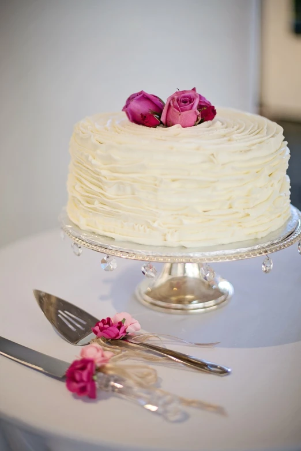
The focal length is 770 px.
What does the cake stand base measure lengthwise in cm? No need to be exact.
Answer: Taking its longest dimension, the cake stand base measures about 12 cm.
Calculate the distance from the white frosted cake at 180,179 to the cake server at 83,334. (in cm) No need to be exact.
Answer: The vector from the white frosted cake at 180,179 to the cake server at 83,334 has a length of 19 cm.
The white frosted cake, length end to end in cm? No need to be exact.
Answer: The estimate for the length of the white frosted cake is 23 cm.
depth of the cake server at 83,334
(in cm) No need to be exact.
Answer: The cake server at 83,334 is at a depth of 82 cm.
